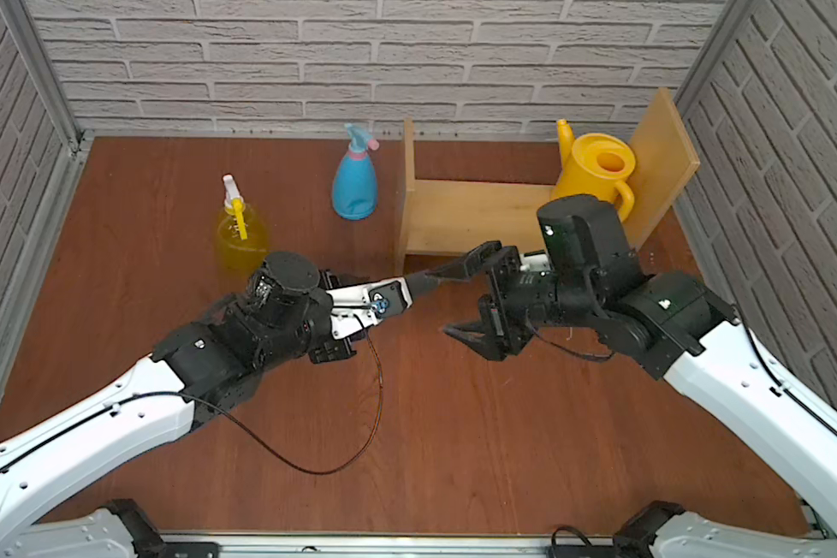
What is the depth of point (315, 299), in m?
0.571
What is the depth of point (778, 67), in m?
0.949
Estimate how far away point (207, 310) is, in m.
0.593
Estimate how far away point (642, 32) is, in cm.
108.3
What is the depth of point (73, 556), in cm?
56.2
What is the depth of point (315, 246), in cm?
107.2
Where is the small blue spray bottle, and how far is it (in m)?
(353, 189), 1.054 m
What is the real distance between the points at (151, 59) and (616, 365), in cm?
93.5
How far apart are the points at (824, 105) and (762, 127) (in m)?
0.132
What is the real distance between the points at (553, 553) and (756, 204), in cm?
63.6
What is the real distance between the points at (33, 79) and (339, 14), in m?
0.561
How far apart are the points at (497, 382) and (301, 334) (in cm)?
41.0
